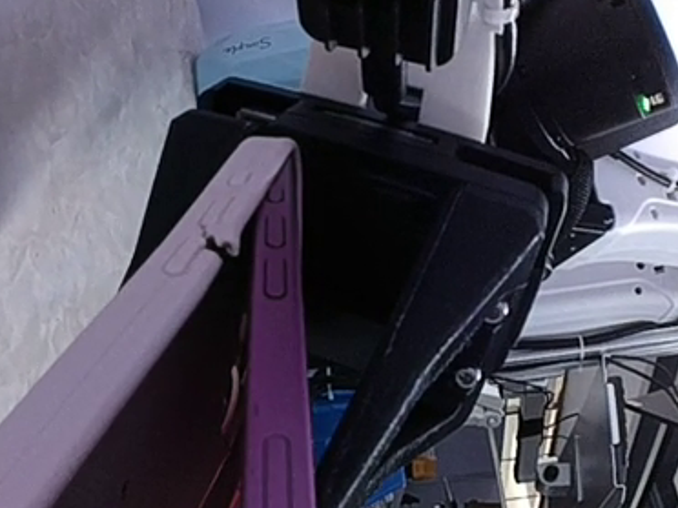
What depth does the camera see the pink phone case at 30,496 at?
56 millimetres
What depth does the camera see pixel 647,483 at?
4058 millimetres
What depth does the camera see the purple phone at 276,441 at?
69 millimetres
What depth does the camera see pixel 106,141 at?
286 millimetres
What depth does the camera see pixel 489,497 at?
3740 millimetres
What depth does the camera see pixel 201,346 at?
92 millimetres
